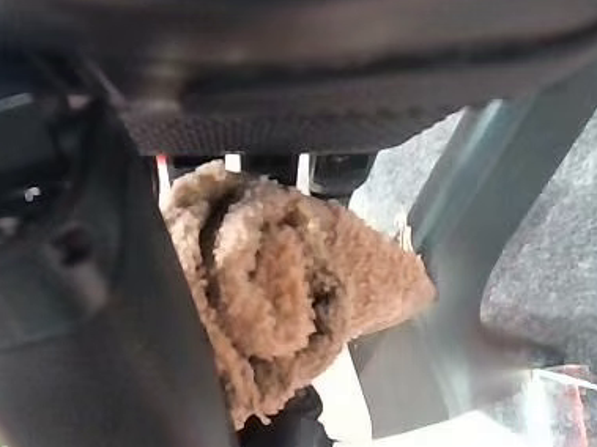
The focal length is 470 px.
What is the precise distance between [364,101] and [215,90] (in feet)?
0.07

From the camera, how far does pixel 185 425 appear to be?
71 mm

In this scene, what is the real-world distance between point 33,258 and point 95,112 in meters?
0.02

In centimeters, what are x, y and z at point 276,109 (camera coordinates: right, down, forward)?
(-0.3, -1.6, 7.0)

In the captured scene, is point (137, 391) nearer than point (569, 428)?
Yes

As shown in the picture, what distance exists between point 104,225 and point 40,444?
34 mm

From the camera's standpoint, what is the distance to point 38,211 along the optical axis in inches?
2.00

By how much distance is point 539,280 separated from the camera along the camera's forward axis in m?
0.67

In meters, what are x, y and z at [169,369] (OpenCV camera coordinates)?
(-0.019, 0.022, 0.067)

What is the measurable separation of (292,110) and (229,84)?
0.01 meters

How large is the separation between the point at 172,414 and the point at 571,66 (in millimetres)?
70

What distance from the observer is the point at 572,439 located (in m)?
0.62

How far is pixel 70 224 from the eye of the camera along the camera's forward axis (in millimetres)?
51

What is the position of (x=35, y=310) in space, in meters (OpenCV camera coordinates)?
(-0.031, 0.010, 0.052)

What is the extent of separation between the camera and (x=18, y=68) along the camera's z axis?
0.170 ft

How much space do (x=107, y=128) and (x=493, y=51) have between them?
4.7 cm

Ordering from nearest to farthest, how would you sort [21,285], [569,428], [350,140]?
[21,285], [350,140], [569,428]

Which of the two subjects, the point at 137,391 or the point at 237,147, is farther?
the point at 237,147

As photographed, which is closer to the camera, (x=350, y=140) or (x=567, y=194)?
(x=350, y=140)

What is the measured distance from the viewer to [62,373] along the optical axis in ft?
0.19

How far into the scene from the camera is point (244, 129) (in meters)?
0.08

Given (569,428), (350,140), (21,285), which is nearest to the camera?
(21,285)

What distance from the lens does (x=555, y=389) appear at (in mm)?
637
